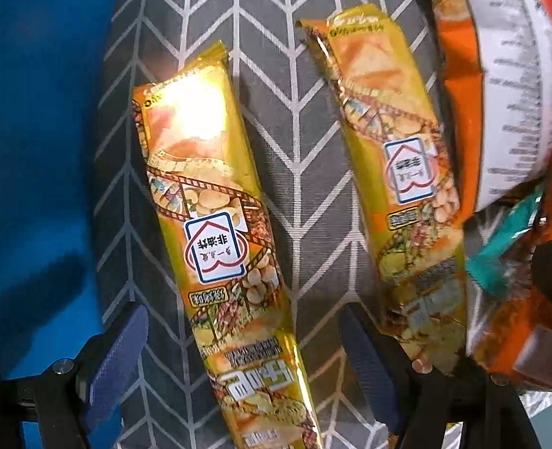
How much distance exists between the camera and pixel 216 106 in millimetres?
104

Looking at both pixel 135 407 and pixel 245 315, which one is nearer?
pixel 245 315

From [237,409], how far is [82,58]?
0.167 m

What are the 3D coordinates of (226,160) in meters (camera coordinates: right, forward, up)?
(-0.018, 0.105, 0.023)

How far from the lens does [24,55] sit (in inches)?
2.26

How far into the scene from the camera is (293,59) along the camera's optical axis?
5.10 inches

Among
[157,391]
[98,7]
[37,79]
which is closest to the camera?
[37,79]

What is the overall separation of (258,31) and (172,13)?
1.95 inches

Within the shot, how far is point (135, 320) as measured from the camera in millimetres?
94

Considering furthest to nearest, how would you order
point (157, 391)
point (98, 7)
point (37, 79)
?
point (157, 391)
point (98, 7)
point (37, 79)

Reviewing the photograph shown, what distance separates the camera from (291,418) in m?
0.110

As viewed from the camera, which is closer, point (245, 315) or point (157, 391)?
point (245, 315)

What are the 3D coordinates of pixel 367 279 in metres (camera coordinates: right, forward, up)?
(0.044, 0.138, -0.026)

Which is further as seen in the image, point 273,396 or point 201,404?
point 201,404

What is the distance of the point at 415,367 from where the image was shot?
0.076 metres

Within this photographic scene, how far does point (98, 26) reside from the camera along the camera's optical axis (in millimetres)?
101

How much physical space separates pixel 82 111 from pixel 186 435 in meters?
0.184

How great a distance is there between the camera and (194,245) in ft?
0.348

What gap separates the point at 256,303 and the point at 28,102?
108 mm

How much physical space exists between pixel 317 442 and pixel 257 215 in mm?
109

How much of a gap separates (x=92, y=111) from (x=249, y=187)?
0.088 m

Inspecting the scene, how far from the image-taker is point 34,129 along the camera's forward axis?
72 mm

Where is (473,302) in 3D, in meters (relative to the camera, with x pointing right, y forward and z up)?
(0.116, 0.141, -0.044)
